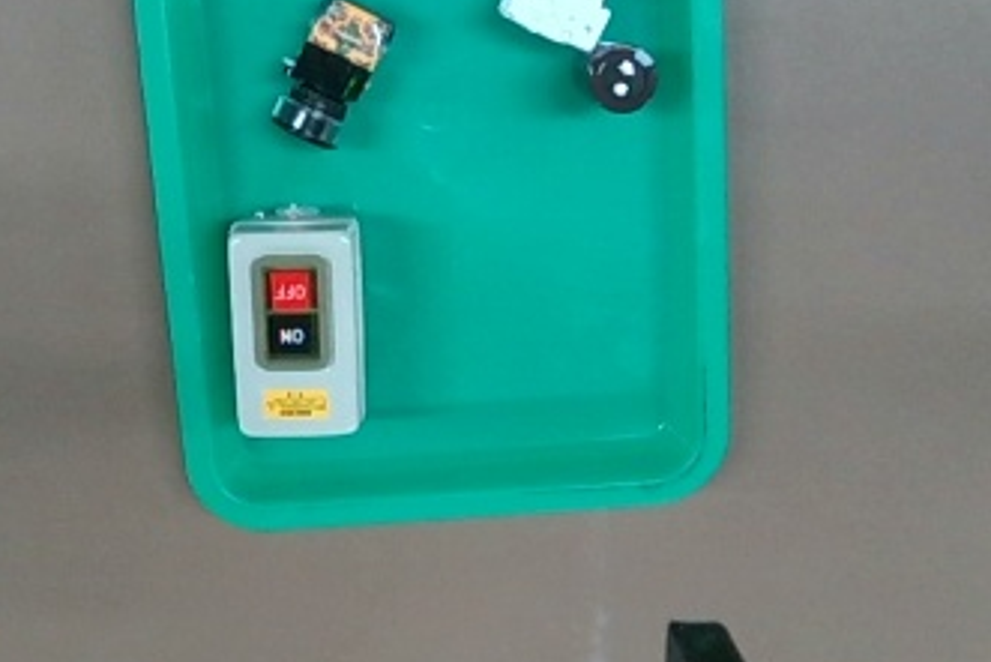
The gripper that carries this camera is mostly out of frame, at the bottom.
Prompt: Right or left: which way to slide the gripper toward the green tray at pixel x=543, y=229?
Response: Should be right.

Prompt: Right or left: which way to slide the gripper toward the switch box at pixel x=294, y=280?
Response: Should be left.

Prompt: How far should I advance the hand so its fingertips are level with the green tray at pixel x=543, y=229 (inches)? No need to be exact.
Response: The green tray at pixel x=543, y=229 is 16 in ahead.

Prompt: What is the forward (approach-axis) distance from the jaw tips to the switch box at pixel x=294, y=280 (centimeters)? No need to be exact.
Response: The switch box at pixel x=294, y=280 is 35 cm ahead.

